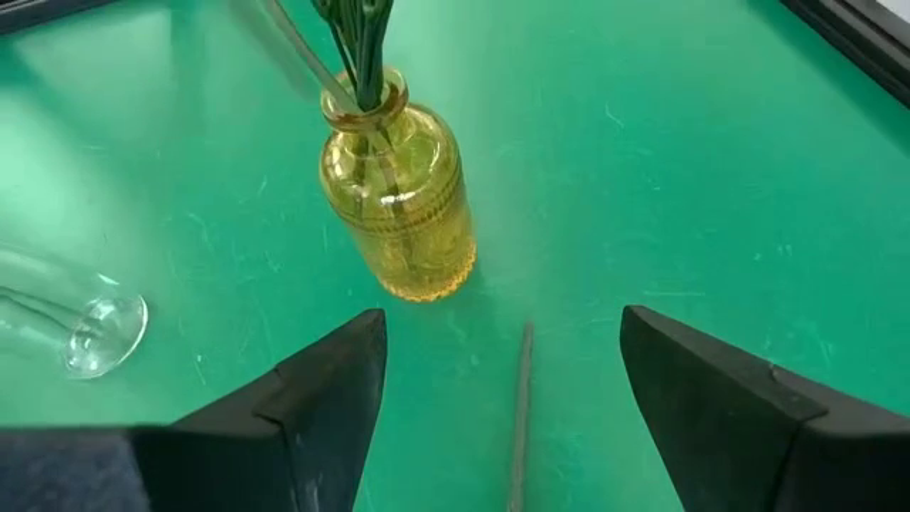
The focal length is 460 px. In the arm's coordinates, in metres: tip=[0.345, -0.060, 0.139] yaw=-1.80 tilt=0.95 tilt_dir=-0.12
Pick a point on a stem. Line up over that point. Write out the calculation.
Stem: pixel (519, 413)
Going straight down, the gripper lands at: (516, 445)
Offset right in the image ≈ 0.003 m
Offset up in the image ≈ 0.015 m
Image right, in the arm's axes = (cos(yaw), sin(yaw)) = (cos(-1.80), sin(-1.80)) = (-0.227, -0.974)
Image up, in the arm's axes = (-sin(yaw), cos(yaw)) = (0.974, -0.227)
Move = offset right × image right + offset up × image up = 0.003 × (-0.227, -0.974) + 0.015 × (0.974, -0.227) = (0.014, -0.006) m
Goal = tip + move = (0.345, -0.060) + (0.014, -0.006) = (0.359, -0.066) m
Distance to move = √(0.014² + (-0.006)²) = 0.015 m
Lined up already (within 0.02 m)? 0.015 < 0.02, so yes
